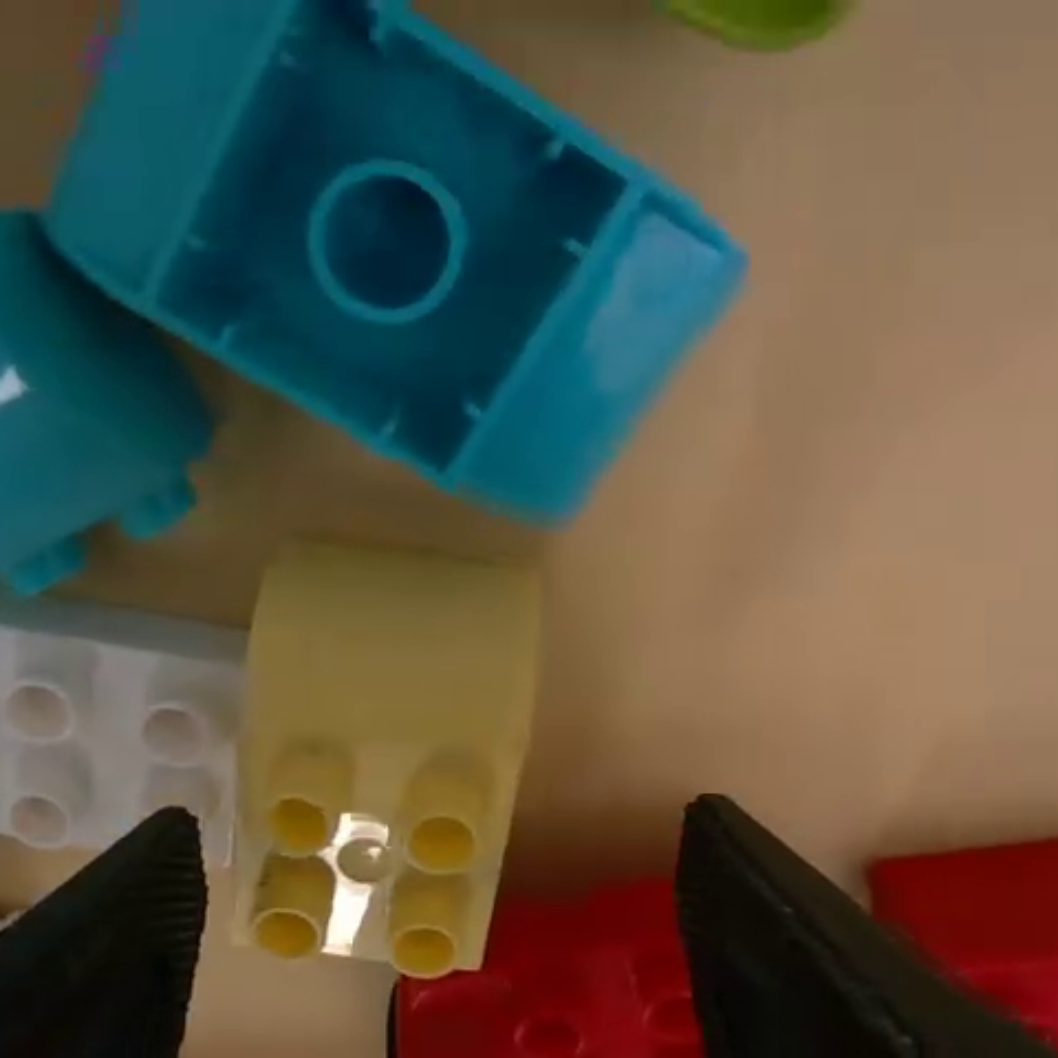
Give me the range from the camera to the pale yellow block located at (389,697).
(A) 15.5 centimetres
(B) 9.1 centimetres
B
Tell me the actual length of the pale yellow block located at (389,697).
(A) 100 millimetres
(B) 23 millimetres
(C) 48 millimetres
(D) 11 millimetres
C
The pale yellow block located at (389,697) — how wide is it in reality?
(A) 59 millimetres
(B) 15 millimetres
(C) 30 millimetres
C
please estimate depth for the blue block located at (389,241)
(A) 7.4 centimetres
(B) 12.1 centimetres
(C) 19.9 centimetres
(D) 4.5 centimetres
A
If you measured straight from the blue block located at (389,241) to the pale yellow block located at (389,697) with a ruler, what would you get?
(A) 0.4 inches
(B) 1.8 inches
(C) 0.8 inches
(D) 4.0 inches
B
